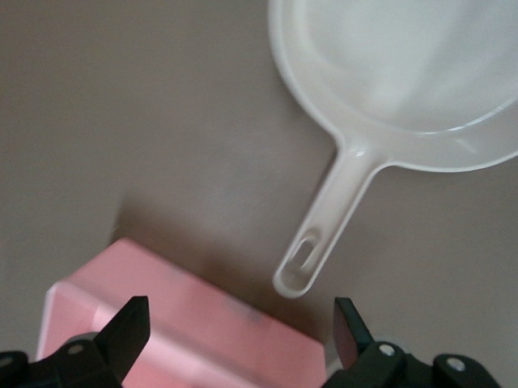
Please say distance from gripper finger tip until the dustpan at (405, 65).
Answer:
22.5cm
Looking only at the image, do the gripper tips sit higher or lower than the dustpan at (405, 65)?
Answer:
lower
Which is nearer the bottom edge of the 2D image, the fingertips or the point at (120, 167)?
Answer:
the fingertips
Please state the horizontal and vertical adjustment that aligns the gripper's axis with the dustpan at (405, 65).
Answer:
12.4cm to the right / 16.0cm up
